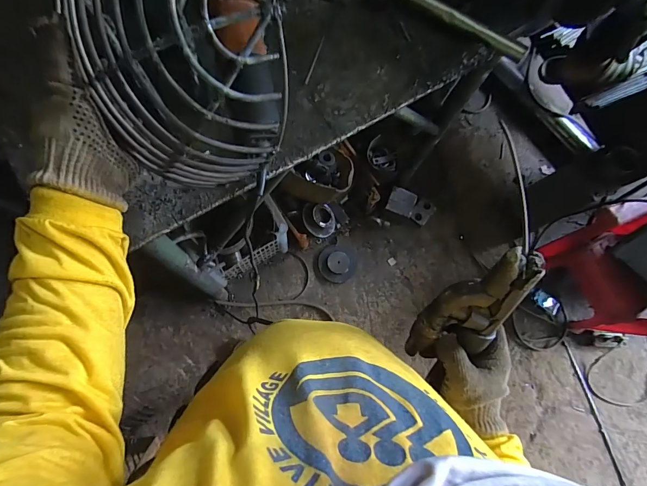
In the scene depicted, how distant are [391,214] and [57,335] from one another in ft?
4.022

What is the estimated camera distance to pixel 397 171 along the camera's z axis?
1.429 metres

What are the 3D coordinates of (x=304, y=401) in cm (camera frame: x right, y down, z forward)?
(-1.4, 11.3, 24.6)

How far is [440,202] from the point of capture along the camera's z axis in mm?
1478

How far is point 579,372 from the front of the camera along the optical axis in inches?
53.49

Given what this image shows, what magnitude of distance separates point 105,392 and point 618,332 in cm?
160.6

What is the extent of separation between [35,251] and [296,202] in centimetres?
100.8

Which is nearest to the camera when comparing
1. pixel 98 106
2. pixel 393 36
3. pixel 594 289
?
pixel 98 106

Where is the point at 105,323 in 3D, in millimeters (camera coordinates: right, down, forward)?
(-187, 69, 297)

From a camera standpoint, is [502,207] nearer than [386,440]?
No

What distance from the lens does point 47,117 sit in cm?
28.3

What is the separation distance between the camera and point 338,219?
4.506 feet

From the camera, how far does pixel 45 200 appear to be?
285mm

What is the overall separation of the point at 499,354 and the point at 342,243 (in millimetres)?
993

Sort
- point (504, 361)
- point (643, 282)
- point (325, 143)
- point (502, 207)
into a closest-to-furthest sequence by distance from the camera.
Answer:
point (504, 361), point (325, 143), point (643, 282), point (502, 207)

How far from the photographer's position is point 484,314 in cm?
38.8

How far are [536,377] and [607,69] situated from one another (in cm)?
103.9

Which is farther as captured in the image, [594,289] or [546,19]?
[594,289]

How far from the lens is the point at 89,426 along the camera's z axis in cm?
26.0

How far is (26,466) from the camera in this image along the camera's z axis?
189 mm

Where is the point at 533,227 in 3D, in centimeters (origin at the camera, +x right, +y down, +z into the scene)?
(85.2, -5.6, 150.1)

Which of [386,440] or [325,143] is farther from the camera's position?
[325,143]

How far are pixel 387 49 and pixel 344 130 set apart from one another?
153 millimetres
